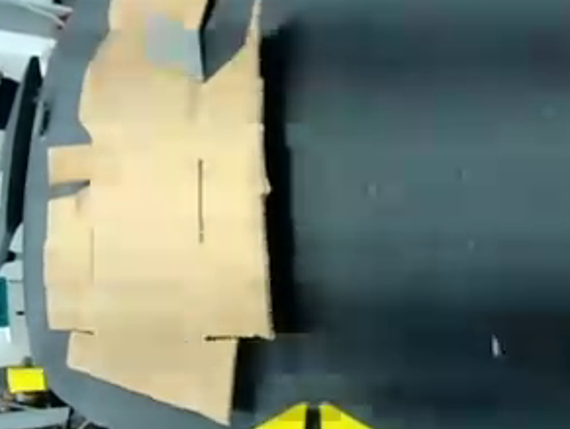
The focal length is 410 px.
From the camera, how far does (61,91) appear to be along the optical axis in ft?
1.879

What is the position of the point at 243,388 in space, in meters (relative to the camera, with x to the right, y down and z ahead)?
(-0.019, 0.079, 0.174)

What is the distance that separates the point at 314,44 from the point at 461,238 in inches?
4.03

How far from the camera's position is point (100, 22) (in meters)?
0.456

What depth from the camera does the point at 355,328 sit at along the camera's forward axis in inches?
5.31

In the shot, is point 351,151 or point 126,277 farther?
point 126,277

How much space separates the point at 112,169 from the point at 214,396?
0.717ft

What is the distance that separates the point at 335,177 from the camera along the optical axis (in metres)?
0.148

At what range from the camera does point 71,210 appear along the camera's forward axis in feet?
1.249

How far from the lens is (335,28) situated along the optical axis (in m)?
0.155

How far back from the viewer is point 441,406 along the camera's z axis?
0.108m

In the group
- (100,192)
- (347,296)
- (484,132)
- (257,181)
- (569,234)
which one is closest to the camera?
(569,234)

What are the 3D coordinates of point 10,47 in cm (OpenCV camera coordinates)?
(-236.0, -147.9, 274.1)

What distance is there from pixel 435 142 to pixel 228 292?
0.112 metres

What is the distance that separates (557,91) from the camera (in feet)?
0.304

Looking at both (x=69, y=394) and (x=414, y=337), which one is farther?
(x=69, y=394)

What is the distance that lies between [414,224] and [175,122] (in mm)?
171

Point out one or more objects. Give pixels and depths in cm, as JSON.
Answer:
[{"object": "flat box", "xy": [165, 198], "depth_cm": 24.0}]
